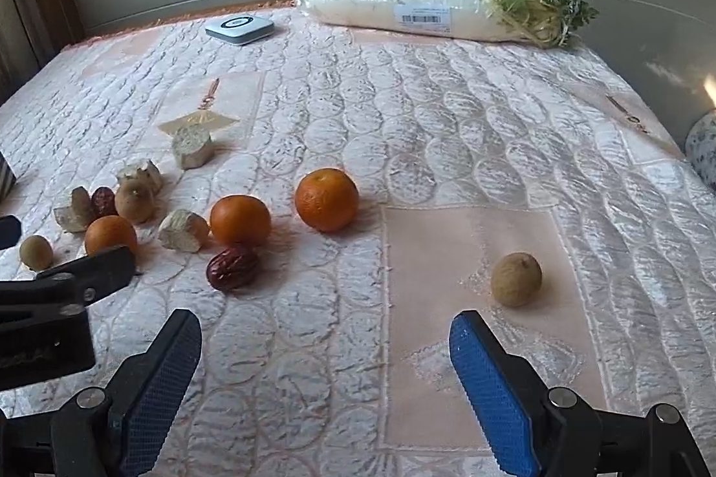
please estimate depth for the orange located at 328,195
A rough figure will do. 20 cm
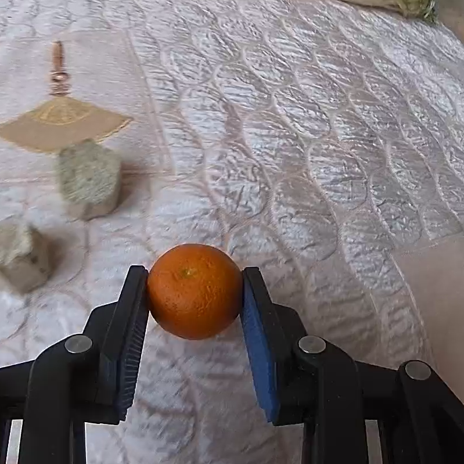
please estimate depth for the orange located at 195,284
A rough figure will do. 10 cm
